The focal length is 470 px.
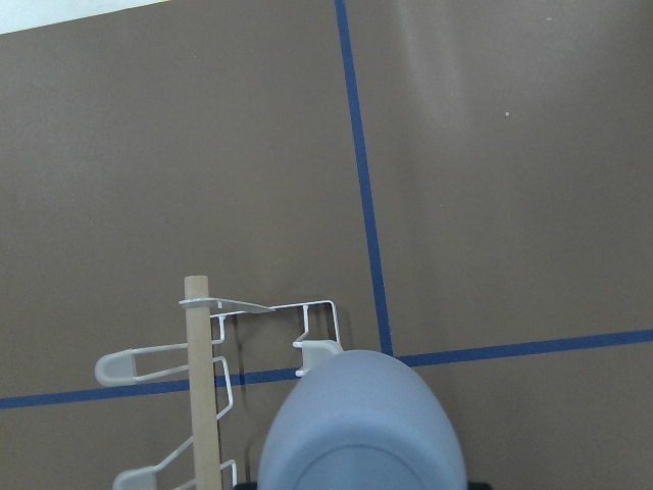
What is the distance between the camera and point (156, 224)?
44.5 centimetres

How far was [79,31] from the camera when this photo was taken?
49.0 centimetres

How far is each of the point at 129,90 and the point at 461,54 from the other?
32.1 cm

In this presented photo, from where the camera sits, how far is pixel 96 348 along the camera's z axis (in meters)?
0.439

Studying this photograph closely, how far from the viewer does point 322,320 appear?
16.09 inches

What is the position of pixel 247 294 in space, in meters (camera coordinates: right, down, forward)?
(-0.070, 0.042, 0.420)

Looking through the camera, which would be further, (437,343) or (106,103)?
(106,103)

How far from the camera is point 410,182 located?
1.352 feet

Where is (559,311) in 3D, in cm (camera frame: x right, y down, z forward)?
(19.1, 5.3, 38.8)

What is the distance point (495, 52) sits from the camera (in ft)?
1.366

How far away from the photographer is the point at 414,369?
39.7 centimetres

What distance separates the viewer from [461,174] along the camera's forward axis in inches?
16.03

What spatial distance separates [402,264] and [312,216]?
0.089m

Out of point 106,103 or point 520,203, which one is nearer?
point 520,203

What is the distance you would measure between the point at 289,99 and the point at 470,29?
17.4 cm

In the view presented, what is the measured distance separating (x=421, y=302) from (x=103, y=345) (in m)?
0.293

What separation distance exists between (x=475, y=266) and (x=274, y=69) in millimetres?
258

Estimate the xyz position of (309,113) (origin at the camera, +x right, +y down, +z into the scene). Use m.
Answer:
(-0.015, -0.122, 0.435)

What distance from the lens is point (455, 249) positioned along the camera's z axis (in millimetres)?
403

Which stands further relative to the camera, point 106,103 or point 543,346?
point 106,103

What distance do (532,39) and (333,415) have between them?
403 mm
